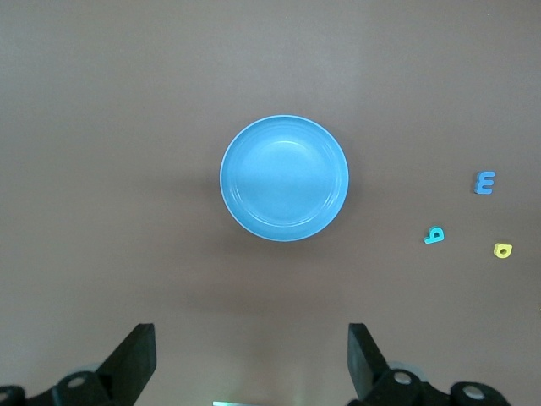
Operator: How far does the blue plate at [284, 177] sit to either side of the jaws? Roughly is fine. Tell me briefly.
Robot: Approximately 3 cm to the right.
Operator: what's the forward distance to the blue plate at [284, 177] from the fingertips along the approach axis
Roughly is fine. Tell me briefly.
Robot: 36 cm along the approach axis.
Operator: wrist camera vertical offset from the tool axis to the blue plate at [284, 177]
Roughly is fine. Tell me briefly.
Robot: Offset is 8 cm up.
